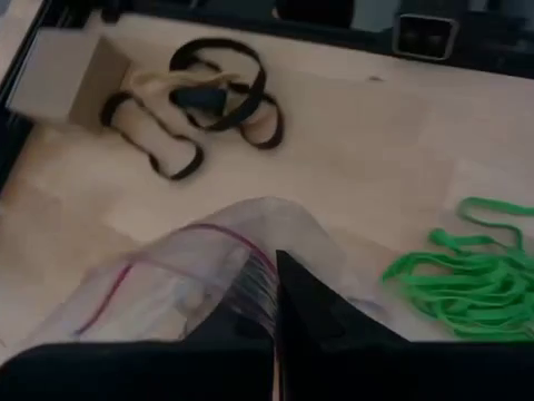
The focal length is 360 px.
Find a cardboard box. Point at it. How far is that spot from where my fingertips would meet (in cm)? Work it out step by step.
Where the fingertips would meet: pixel (276, 266), depth ~ 11.0 cm
Cardboard box: pixel (76, 67), depth ~ 38.3 cm
Ahead = object depth - fingertip depth = 38.3 - 11.0 = 27.3 cm
Right of the fingertips ~ -18.9 cm
Down from the fingertips ~ -16.5 cm
Distance = sqrt(ahead**2 + right**2 + down**2) = sqrt(27.3**2 + (-18.9)**2 + (-16.5)**2) = 37.1 cm
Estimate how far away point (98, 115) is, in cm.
40.4
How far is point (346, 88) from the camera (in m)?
0.322
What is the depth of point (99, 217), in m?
0.392
